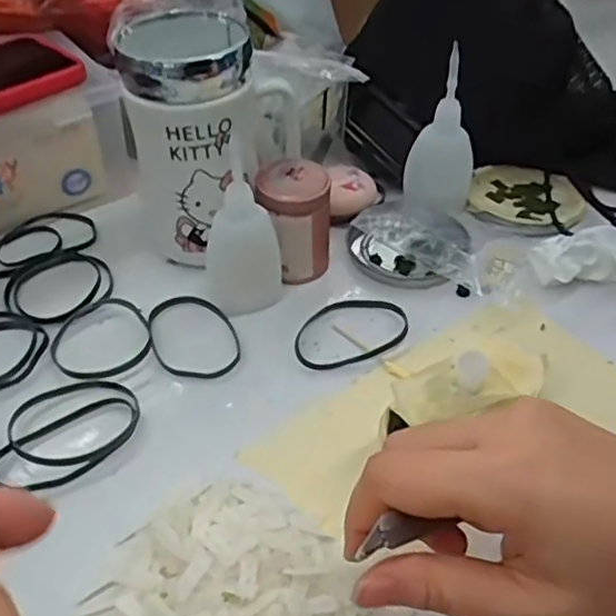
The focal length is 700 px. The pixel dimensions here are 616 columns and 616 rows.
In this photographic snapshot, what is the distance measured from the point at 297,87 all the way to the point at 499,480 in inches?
14.20

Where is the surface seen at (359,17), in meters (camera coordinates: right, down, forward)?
(0.051, -0.288, 0.692)

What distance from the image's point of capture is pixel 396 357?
393 mm

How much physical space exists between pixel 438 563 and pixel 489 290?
228mm

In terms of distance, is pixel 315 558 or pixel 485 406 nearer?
pixel 315 558

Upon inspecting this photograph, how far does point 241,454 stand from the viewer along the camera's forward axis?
1.138 ft

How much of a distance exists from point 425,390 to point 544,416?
97 millimetres

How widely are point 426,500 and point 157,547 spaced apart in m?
0.13

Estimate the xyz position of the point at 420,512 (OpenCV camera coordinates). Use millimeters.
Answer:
(37, 66, 226)

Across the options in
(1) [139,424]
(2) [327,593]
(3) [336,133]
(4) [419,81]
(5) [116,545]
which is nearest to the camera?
(2) [327,593]

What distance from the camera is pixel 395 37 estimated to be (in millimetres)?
597

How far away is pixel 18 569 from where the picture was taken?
300 mm

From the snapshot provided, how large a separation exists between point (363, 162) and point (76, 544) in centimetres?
35.0

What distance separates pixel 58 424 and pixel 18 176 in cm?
19.3

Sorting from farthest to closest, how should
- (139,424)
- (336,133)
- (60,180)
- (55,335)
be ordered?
(336,133)
(60,180)
(55,335)
(139,424)

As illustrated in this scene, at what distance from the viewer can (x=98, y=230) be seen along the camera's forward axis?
1.567ft

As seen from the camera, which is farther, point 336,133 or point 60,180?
point 336,133

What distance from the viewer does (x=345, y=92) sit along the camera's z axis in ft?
1.67

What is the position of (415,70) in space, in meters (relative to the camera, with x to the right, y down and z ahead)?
(0.094, -0.207, 0.611)

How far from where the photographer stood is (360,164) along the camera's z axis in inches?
21.38

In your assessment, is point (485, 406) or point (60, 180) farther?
point (60, 180)

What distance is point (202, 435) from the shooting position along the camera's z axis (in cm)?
35.7

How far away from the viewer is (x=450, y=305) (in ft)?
1.42
